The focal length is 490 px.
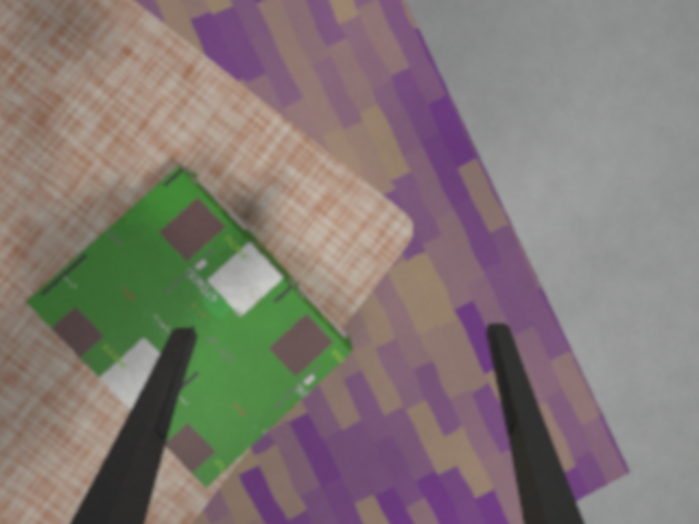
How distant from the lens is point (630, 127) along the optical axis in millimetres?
1192

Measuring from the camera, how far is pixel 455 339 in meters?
0.32

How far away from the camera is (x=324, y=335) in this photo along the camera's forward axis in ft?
0.94

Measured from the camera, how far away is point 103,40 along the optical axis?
0.975 feet

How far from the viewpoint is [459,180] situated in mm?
306

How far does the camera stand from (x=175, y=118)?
0.30m

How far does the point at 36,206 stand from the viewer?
30.8cm

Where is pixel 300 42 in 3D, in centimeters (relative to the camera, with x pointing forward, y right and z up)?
(29.7, -3.0, 13.9)

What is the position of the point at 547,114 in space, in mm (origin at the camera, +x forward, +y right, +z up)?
(1189, 511, 381)

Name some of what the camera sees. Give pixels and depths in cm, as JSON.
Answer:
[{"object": "box", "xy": [208, 289], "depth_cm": 28.5}]

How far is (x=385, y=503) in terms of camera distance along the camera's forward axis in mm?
328
